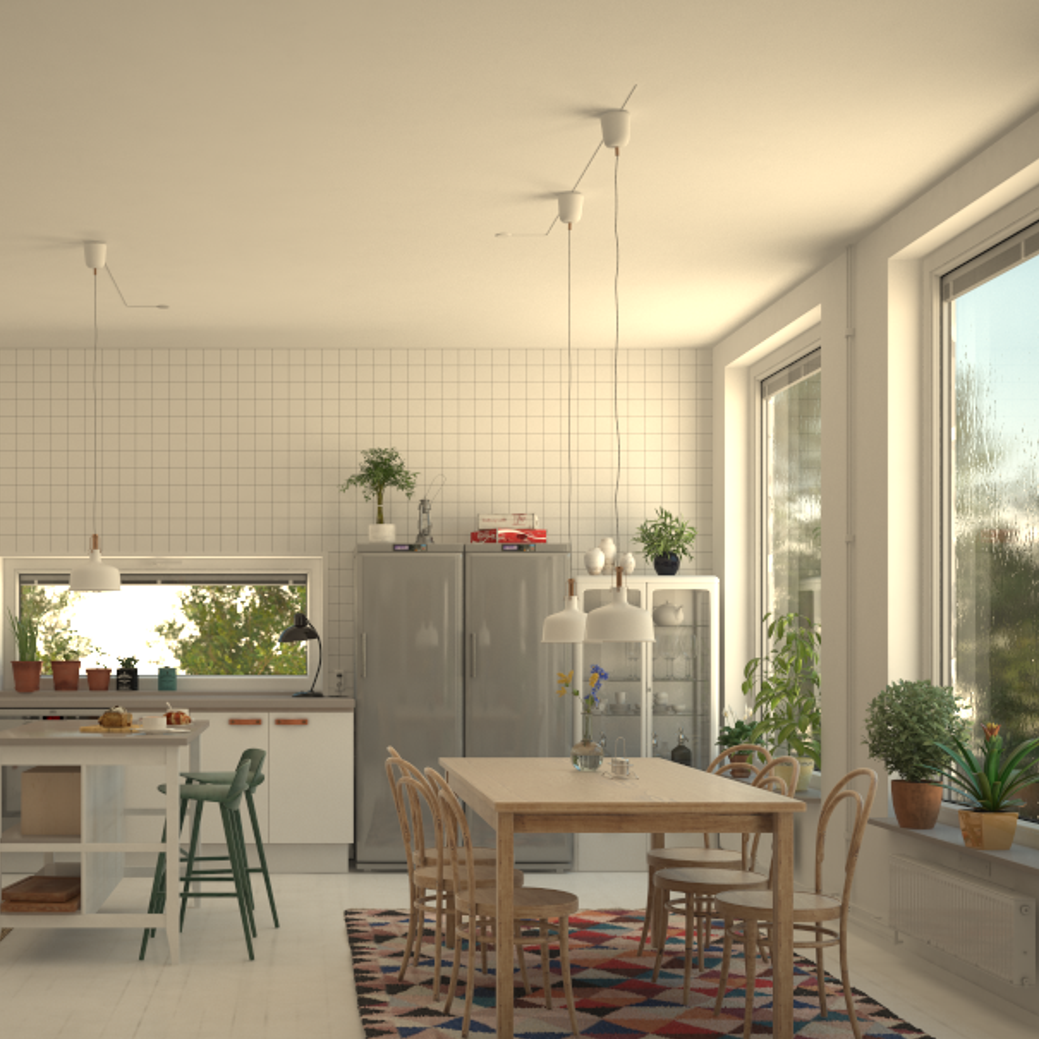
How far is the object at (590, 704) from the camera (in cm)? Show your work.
Opposite edges: (592, 665), (591, 770)
Real span ≈ 38.1 cm
Span in pixels = √((592 - 591)² + (770 - 665)²) = 105 px
Focal length ≈ 1520 px
Depth = focal length · real span / span in pixels = 1520 · 38.1 / 105 = 551.5 cm
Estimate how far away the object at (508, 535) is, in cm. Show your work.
Opposite edges: (470, 536), (547, 536)
Real span ≈ 42.2 cm
Span in pixels = 547 - 470 = 77 px
Depth = focal length · real span / span in pixels = 1520 · 42.2 / 77 = 833.0 cm
